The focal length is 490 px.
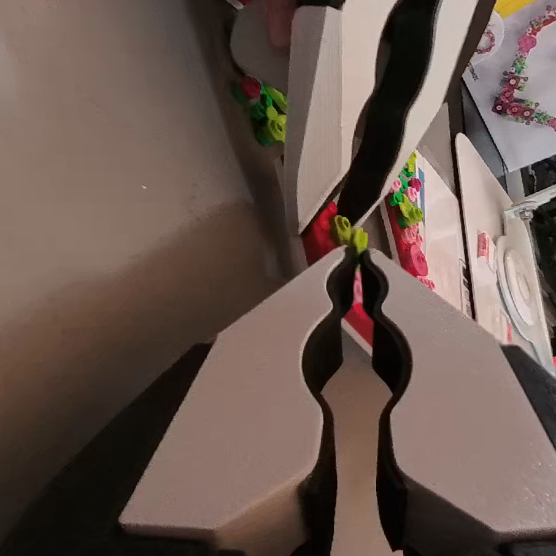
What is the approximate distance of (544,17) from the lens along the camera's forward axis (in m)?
0.38

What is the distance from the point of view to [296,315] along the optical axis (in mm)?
105

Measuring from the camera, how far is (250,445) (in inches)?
3.01

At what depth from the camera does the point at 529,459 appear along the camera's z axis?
6.7cm

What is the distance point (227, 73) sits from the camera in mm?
184

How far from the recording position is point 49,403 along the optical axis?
108 mm

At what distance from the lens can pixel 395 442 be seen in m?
0.07
